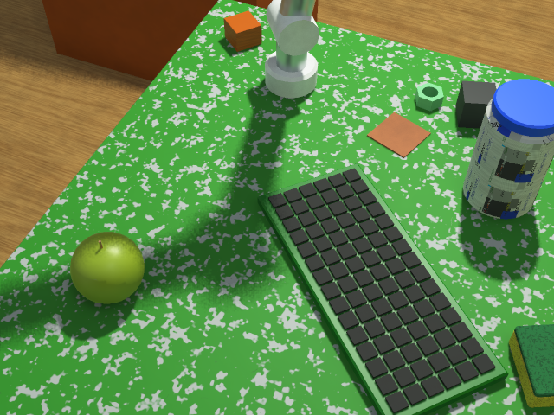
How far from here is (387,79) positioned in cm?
97.6

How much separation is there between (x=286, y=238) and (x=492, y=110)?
0.25 metres

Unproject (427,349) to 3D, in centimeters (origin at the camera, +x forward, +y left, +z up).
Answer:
(69.4, -14.5, -13.7)

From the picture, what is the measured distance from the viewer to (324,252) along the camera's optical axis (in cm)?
77.2

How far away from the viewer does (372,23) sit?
7.344 feet

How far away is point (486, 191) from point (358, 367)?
0.828 feet

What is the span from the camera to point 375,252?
30.26 inches

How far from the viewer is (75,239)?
2.621ft

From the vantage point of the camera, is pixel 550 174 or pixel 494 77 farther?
pixel 494 77

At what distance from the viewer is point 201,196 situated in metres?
0.84

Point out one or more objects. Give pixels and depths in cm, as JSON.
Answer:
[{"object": "keyboard", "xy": [379, 295], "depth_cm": 73.4}, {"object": "jar", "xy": [512, 150], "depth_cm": 73.4}]

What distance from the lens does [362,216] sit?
0.80 meters

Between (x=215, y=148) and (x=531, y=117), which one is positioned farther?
(x=215, y=148)

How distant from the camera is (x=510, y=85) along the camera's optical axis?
74.8 centimetres

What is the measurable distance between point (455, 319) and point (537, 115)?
0.22 meters

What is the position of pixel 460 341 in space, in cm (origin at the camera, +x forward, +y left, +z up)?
(70.3, -17.9, -13.1)

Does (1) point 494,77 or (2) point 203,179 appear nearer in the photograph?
(2) point 203,179

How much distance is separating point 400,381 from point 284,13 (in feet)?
1.50
